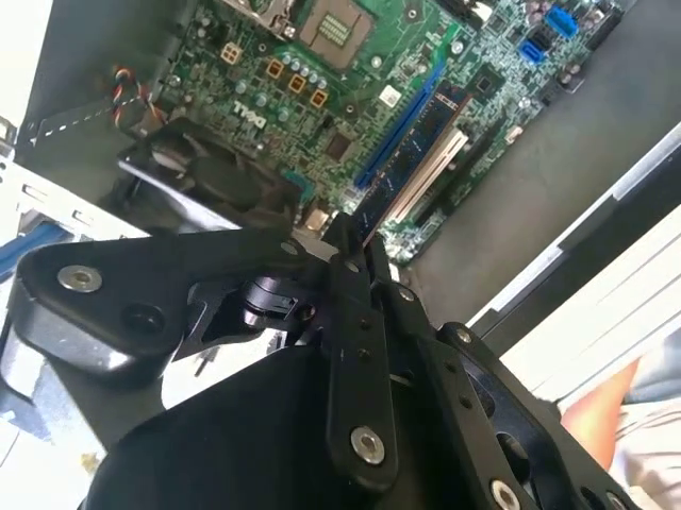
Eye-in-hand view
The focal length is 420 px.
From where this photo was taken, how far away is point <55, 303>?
6.4 cm
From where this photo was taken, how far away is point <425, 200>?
34.9 cm
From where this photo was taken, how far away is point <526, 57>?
29.4 cm
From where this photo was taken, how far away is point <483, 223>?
31.5 cm
